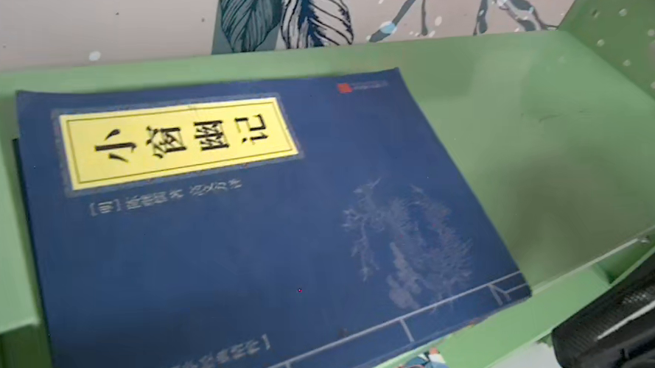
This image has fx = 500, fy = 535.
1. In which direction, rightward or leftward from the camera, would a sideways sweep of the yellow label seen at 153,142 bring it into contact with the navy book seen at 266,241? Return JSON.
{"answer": "rightward"}
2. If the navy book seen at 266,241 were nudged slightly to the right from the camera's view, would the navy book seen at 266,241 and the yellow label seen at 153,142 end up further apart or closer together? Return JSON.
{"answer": "further apart"}
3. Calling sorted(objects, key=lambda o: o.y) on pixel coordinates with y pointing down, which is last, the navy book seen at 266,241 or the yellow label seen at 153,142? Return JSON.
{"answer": "the navy book"}
